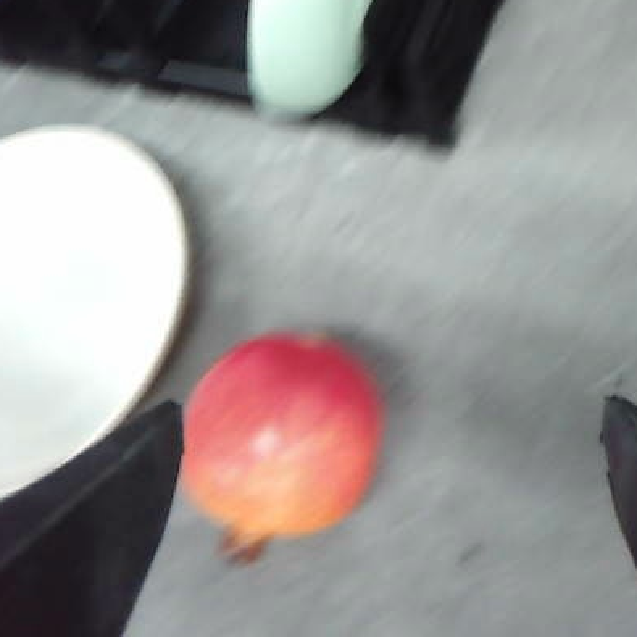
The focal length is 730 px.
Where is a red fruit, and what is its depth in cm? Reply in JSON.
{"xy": [283, 420], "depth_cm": 26.4}
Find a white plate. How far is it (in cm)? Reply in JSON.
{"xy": [34, 262], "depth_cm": 41.0}
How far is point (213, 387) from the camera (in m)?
0.28
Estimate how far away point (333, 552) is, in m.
0.31
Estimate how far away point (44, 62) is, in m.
0.47
